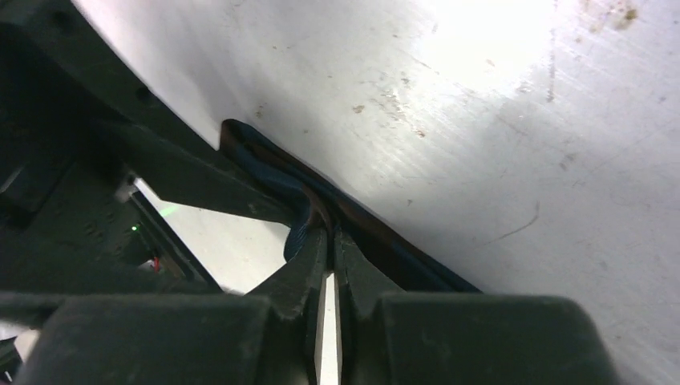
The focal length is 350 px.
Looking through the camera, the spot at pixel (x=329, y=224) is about 15.1 cm away.
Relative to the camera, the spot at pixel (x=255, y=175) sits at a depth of 16.1 cm.
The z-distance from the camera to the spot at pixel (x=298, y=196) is 15.9 cm.
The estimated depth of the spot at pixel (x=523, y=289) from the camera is 11.3 cm.
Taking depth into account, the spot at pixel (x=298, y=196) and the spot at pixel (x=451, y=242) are 7.0 cm apart.
